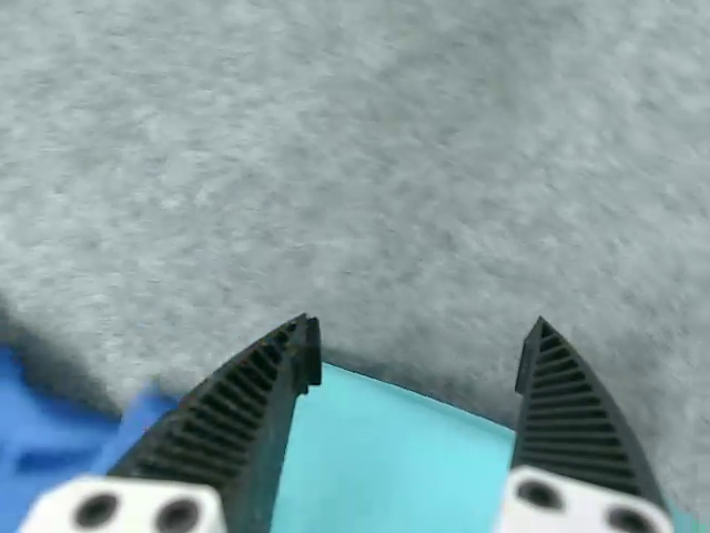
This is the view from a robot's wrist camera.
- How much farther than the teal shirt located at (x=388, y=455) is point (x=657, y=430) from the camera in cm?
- Approximately 3.6 centimetres
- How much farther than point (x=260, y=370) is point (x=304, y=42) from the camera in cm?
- Approximately 11.1 centimetres
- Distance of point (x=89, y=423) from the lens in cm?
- Approximately 22.4 centimetres
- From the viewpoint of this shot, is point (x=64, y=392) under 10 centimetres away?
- No
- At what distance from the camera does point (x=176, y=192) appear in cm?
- Approximately 21.8 centimetres
